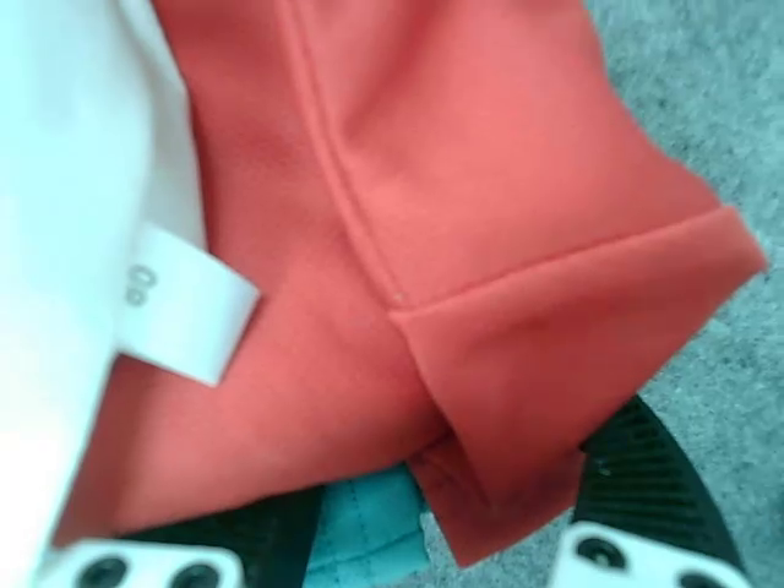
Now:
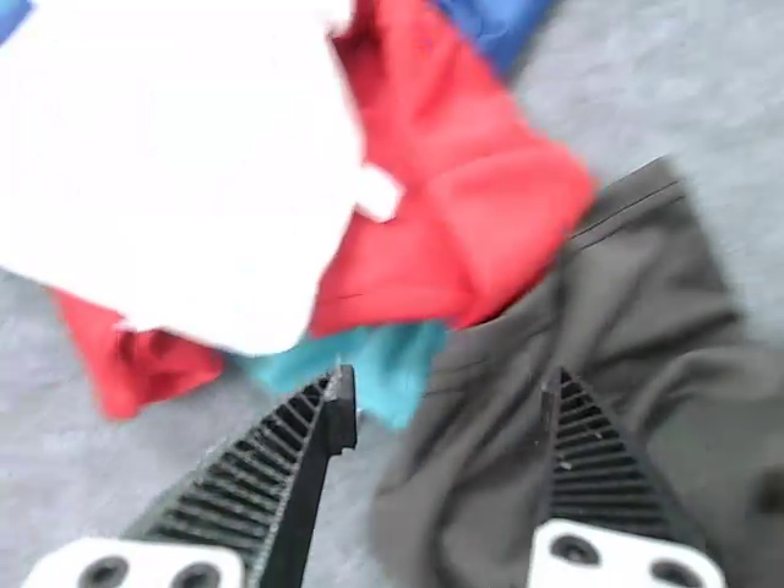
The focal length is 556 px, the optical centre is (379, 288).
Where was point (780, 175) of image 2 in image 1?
out of view
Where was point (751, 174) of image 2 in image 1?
out of view
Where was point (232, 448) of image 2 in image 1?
on the gripper
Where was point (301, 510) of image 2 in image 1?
on the gripper
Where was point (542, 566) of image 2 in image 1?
on the gripper
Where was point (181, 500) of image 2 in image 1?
on the gripper
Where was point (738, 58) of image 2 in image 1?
out of view
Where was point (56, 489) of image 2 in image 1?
out of view
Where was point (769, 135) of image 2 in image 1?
out of view
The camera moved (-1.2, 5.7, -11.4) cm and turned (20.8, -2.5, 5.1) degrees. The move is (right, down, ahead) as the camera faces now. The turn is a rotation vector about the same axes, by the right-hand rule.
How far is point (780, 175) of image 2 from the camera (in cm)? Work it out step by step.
Same point in image 1: out of view, so can't triangulate
Depth by eye ≈ 23.9 cm
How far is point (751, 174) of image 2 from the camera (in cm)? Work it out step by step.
Same point in image 1: out of view, so can't triangulate
Depth by eye ≈ 23.9 cm
